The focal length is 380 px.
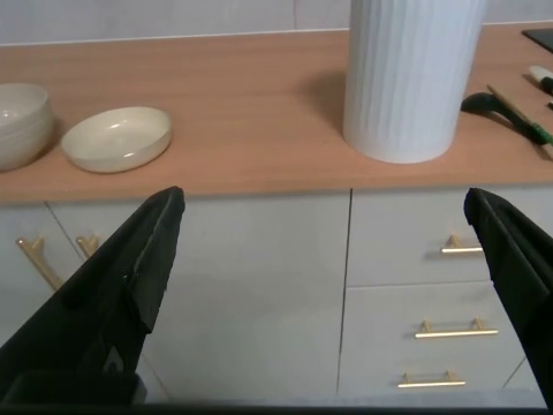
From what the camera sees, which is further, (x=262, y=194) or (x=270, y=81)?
(x=270, y=81)

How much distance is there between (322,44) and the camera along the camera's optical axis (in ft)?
2.269

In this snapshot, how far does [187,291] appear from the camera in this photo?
21.01 inches

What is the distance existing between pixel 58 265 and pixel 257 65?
417mm

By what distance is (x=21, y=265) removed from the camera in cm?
50.2

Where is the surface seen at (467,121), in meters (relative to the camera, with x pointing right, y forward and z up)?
(0.233, 0.444, 0.105)

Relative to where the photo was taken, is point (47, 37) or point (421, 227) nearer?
point (421, 227)

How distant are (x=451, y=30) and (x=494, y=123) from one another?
0.609 feet

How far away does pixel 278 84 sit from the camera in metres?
0.552

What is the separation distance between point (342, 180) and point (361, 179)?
0.060 feet

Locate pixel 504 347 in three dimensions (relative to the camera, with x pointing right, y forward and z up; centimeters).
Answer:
(40.4, 63.9, -24.9)

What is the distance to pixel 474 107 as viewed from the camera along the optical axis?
46.0 centimetres

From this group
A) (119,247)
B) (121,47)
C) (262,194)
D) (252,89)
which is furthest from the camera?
(121,47)

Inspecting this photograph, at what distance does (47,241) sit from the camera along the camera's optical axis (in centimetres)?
46.7

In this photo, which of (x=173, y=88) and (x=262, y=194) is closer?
(x=262, y=194)

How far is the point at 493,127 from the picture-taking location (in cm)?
43.4

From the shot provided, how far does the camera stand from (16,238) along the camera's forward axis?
18.30 inches

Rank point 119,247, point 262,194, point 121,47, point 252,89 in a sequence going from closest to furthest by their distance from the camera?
1. point 119,247
2. point 262,194
3. point 252,89
4. point 121,47

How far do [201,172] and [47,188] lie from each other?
152 mm

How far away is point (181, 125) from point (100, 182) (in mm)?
128

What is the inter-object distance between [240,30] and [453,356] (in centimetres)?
75.2

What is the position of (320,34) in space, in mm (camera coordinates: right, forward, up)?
(90, 744, 346)

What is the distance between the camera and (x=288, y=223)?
1.427 ft
